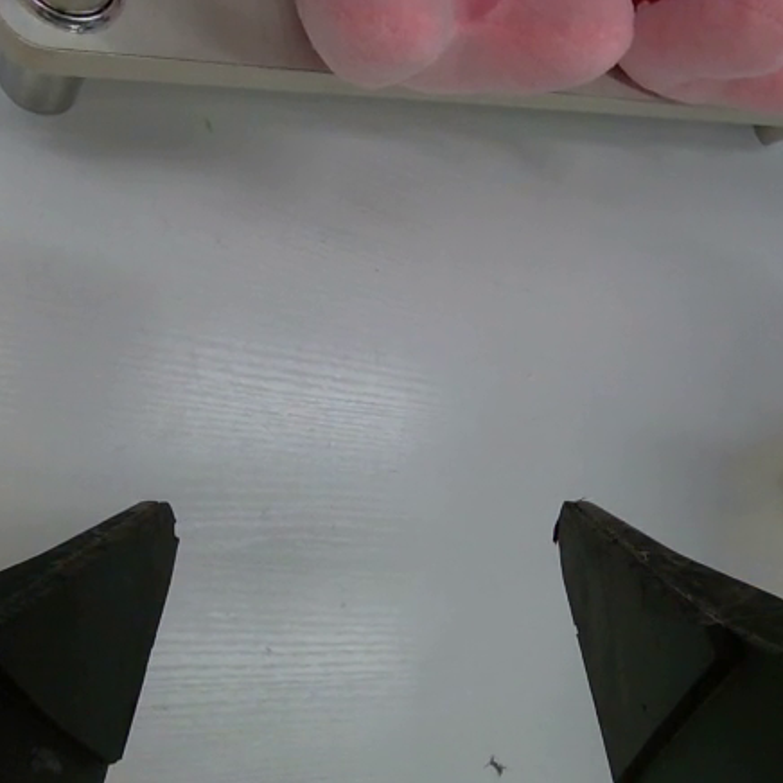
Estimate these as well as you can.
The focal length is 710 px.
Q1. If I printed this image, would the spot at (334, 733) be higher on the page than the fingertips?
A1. No.

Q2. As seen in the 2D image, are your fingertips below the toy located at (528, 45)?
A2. Yes.

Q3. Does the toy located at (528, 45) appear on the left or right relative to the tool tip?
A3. Right!

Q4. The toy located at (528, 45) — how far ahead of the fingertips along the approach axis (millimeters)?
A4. Around 128 mm forward.

